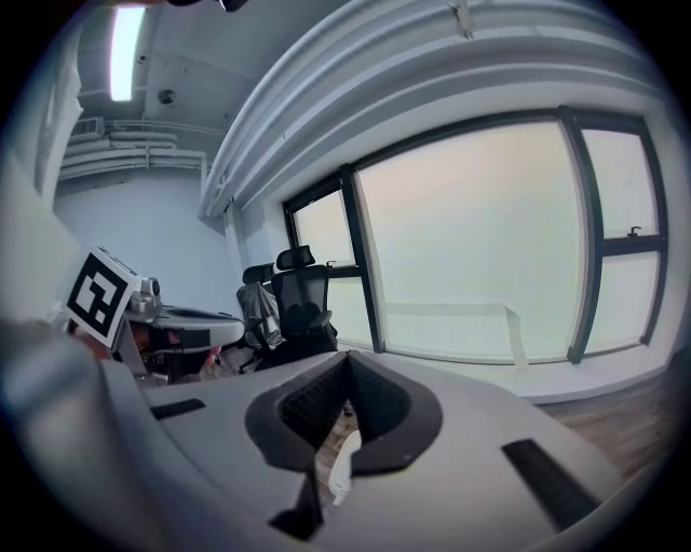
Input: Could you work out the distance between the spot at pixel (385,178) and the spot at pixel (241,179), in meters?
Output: 1.363
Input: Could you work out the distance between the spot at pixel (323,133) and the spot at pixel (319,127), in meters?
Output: 0.066
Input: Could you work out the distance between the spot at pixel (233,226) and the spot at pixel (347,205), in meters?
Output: 1.644
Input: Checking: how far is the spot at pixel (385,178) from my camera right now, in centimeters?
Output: 113.6
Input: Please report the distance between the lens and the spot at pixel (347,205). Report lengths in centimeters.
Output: 129.8
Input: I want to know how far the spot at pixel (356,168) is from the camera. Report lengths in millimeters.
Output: 1223
